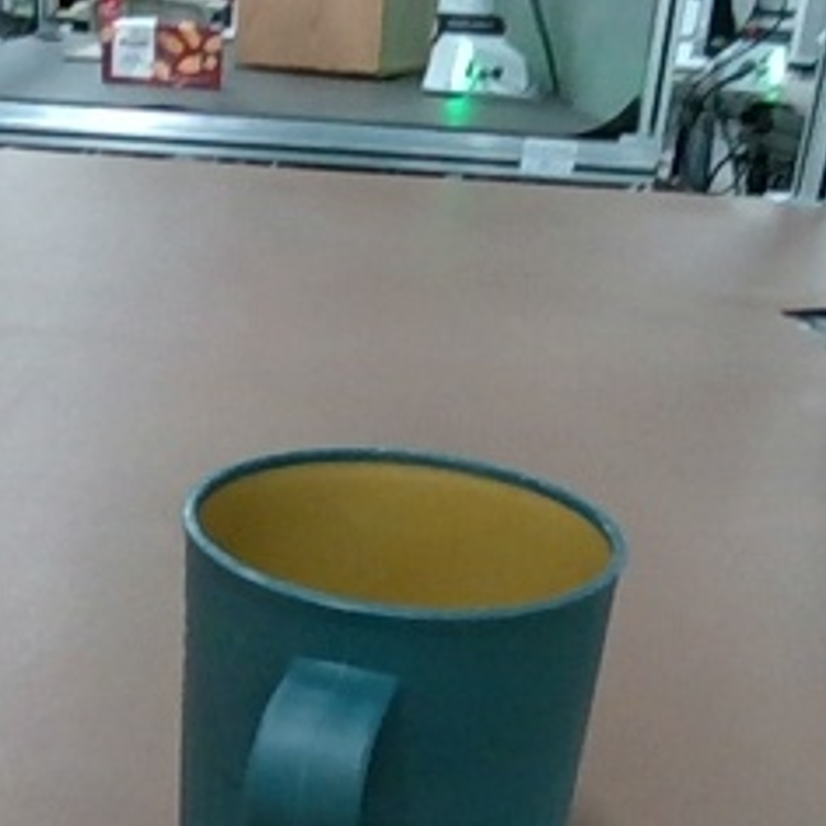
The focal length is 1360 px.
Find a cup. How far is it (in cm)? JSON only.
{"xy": [397, 614], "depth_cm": 20.7}
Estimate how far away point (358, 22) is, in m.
2.771
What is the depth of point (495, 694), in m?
0.216
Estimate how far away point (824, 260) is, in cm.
109.2
